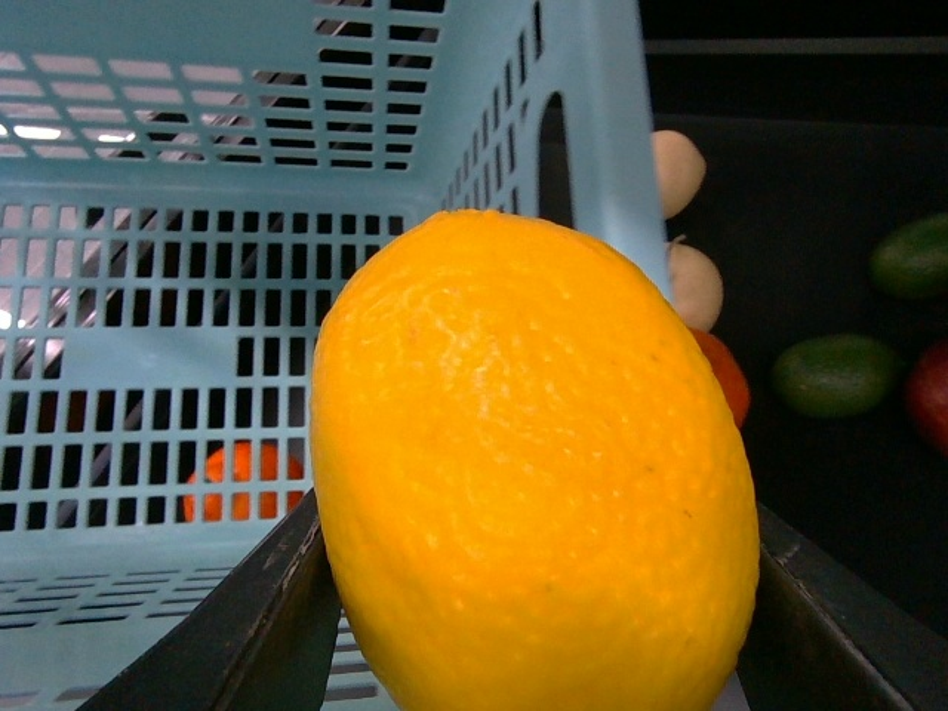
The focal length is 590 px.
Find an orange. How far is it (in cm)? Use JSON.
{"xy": [535, 488], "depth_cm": 6.2}
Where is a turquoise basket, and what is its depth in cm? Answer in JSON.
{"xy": [212, 159], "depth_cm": 32.3}
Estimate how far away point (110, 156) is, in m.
0.317
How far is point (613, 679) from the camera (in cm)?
6.1
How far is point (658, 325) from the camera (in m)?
0.071
